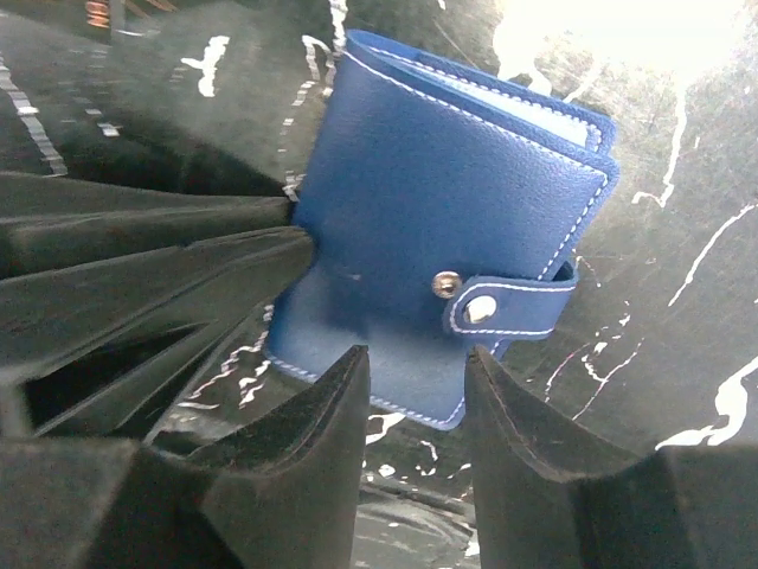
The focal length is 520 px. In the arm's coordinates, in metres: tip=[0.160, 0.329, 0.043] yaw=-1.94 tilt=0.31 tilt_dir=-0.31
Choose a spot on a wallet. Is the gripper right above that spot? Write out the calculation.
Wallet: pixel (461, 178)
Spot straight below the gripper: (416, 329)
Offset right in the image ≈ 0.011 m
Offset up in the image ≈ 0.048 m
Image right, in the arm's axes = (cos(yaw), sin(yaw)) = (cos(-1.94), sin(-1.94)) = (-0.361, -0.933)
Image up, in the arm's axes = (-sin(yaw), cos(yaw)) = (0.933, -0.361)
Move = offset right · image right + offset up · image up = 0.011 · (-0.361, -0.933) + 0.048 · (0.933, -0.361) = (0.041, -0.028) m
Target = tip + move = (0.160, 0.329) + (0.041, -0.028) = (0.201, 0.301) m
Distance to move = √(0.041² + (-0.028)²) = 0.050 m
Lined up (within 0.02 m)? 0.050 ≥ 0.02, so no
